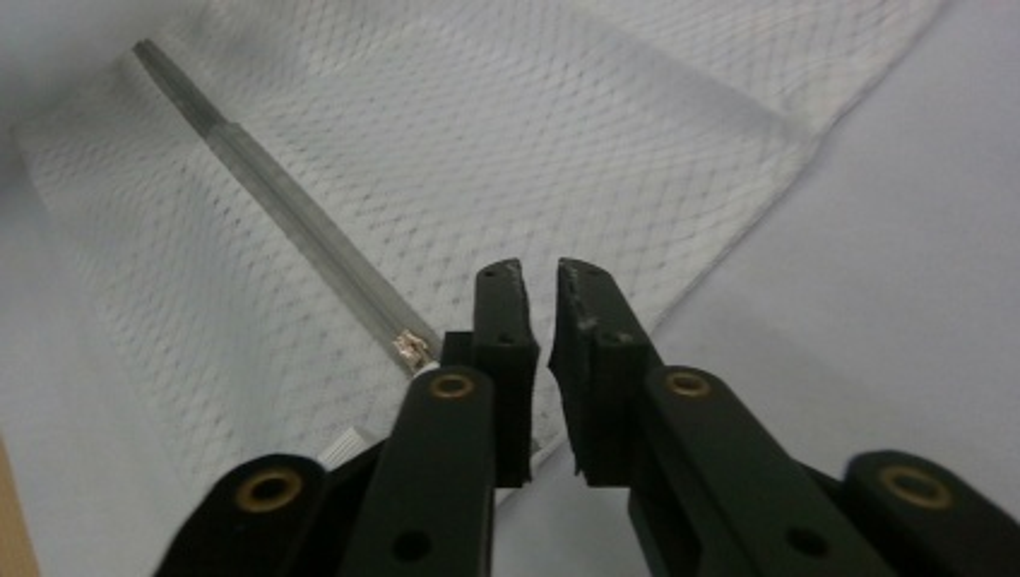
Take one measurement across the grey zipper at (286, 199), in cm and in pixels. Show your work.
Real size ≈ 1.5 cm
Edge pixels: (270, 215), (301, 187)
Apparent size = sqrt((301 - 270)^2 + (215 - 187)^2) = 42 px
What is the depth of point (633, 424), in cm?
7.3
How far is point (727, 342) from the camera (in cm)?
13.7
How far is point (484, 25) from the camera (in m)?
0.214
